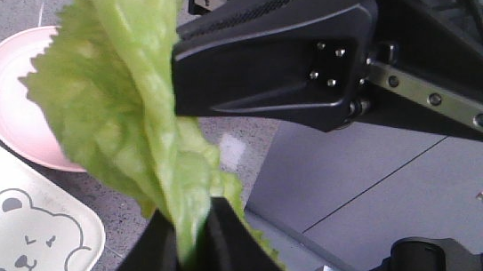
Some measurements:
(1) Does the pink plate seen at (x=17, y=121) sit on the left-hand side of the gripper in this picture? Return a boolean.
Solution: True
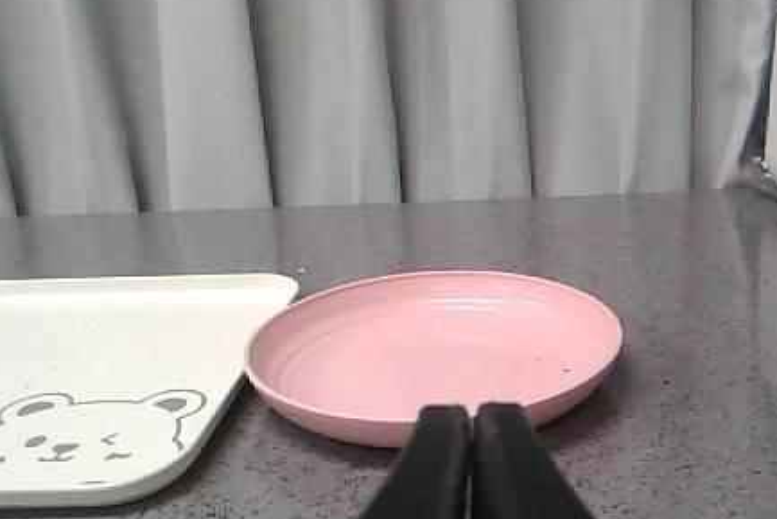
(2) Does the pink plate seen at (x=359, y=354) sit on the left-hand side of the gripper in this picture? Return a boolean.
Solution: True
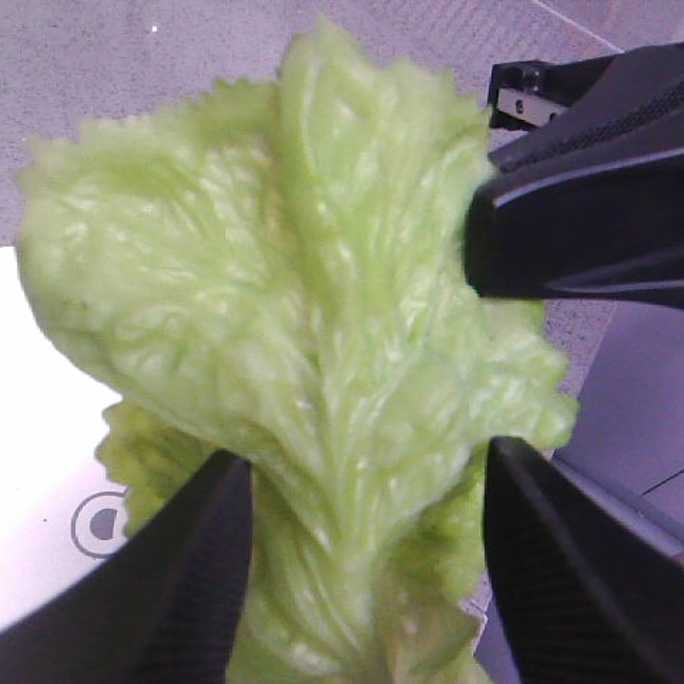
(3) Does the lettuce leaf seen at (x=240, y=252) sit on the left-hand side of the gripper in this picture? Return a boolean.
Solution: True
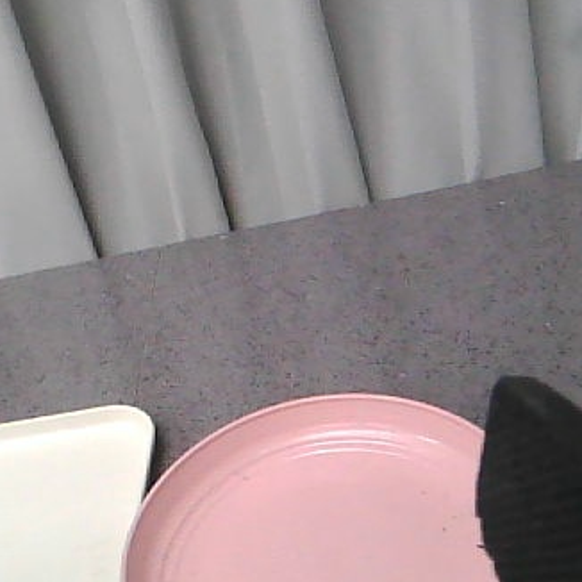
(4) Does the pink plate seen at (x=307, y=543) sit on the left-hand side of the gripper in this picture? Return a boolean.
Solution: False
